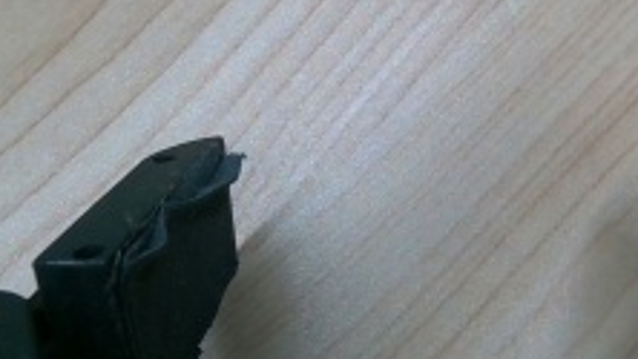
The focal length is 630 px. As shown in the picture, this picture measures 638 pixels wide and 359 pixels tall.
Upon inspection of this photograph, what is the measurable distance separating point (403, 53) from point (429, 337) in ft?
0.181

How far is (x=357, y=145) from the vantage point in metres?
0.114

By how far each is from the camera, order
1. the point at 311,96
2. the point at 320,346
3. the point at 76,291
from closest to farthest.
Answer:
the point at 76,291, the point at 320,346, the point at 311,96

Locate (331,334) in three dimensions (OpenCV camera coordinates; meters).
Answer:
(0.002, 0.025, 0.100)

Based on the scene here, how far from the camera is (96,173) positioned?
11.8 centimetres

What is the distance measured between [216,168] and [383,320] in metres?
0.035

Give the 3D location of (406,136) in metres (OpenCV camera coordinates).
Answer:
(0.016, -0.008, 0.113)

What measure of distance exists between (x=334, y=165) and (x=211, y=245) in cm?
3.2

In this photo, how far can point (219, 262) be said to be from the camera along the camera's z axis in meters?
0.091

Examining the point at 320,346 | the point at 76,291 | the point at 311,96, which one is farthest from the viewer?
the point at 311,96

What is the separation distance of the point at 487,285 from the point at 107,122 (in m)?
0.075

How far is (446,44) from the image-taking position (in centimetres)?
12.1

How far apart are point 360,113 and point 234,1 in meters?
0.038

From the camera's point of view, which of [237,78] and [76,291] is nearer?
[76,291]

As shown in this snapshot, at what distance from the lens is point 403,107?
11.6cm

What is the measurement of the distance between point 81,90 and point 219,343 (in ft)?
0.187

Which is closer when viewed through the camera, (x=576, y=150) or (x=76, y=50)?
(x=576, y=150)

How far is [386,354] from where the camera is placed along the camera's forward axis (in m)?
0.097

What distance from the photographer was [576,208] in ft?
0.336

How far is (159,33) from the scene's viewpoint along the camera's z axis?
130mm

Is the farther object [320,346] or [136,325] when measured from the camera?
[320,346]

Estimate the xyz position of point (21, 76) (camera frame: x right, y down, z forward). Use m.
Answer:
(-0.056, -0.020, 0.129)

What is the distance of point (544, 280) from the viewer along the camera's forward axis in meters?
0.098
